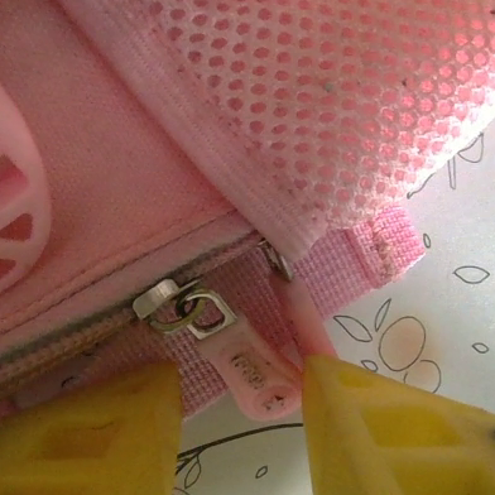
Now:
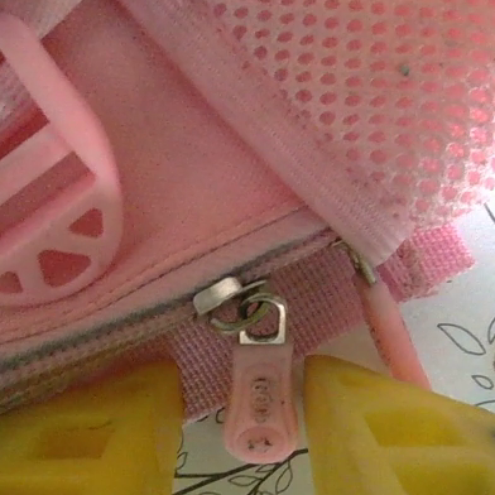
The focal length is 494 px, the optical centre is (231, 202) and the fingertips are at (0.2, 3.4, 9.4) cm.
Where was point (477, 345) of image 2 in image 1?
[366, 333]
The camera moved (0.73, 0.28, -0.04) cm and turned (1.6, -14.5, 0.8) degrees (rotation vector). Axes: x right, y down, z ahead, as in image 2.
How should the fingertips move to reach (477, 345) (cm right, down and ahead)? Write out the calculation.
Same point in image 1: (366, 333)
Lens distortion: small
Without the rotation = (366, 333) rotated by (-1.6, 14.5, -0.8) degrees = (518, 361)
Parallax in x = 518 - 477 = 41 px
Pixels from centre = 518 - 231 = 287 px
Depth = (focal length * move right - pixels from centre * move ahead) / parallax = (494 * 0.73 - 287 * (-0.04)) / 41 = (360.62 - (-11.48)) / 41 = 372.1 / 41 = 9.1 cm
Right of the camera = (x - centre x) * depth / focal length = (477 - 231) * 9.1 / 494 = 4.5 cm
Down from the camera = (y - centre y) * depth / focal length = (345 - 202) * 9.1 / 494 = 2.6 cm
Offset = (right, down, depth) - fingertips = (4.5, 2.6, 9.1) - (0.2, 3.4, 9.4) = (4.3, -0.8, -0.3) cm
Would the fingertips close on that exact spot? maybe
